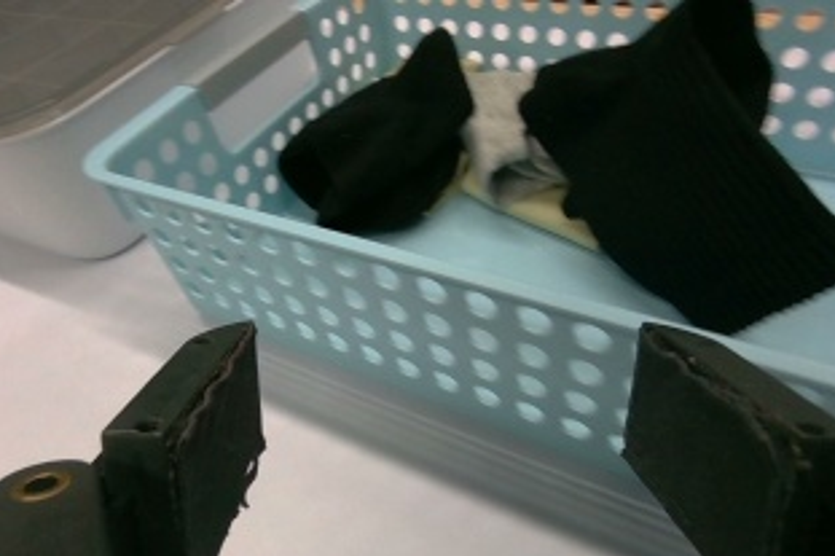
Find any socks. Give the pixel, then the depth in cm.
Answer:
(385, 143), 26.6 centimetres
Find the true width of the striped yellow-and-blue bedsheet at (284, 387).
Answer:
I can't see the striped yellow-and-blue bedsheet here.
